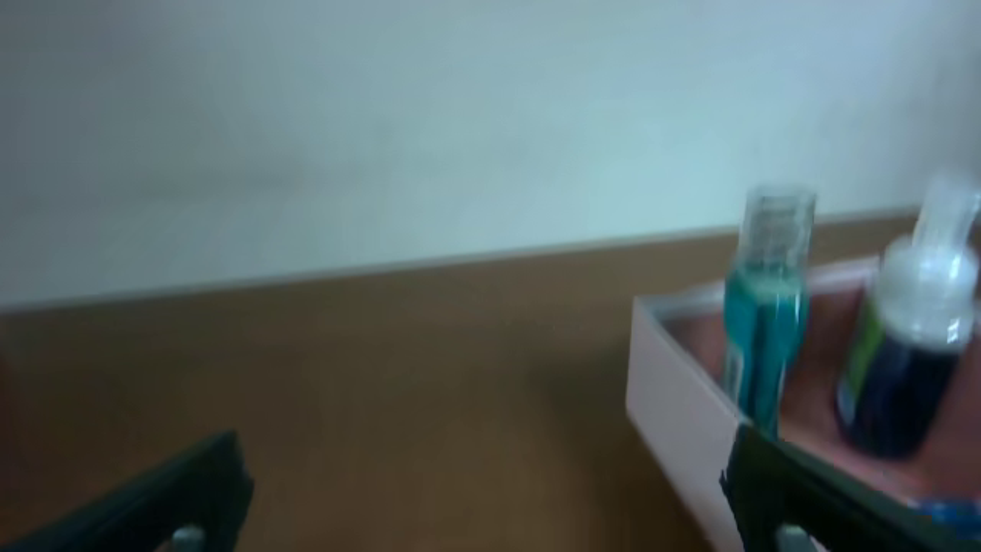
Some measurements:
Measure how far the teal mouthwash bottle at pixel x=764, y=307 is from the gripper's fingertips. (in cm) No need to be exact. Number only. 21
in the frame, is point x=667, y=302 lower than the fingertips no
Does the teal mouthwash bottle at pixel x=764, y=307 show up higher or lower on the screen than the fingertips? higher
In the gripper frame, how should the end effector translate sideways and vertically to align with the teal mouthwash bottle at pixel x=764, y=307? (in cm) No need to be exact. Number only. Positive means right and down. [14, 5]
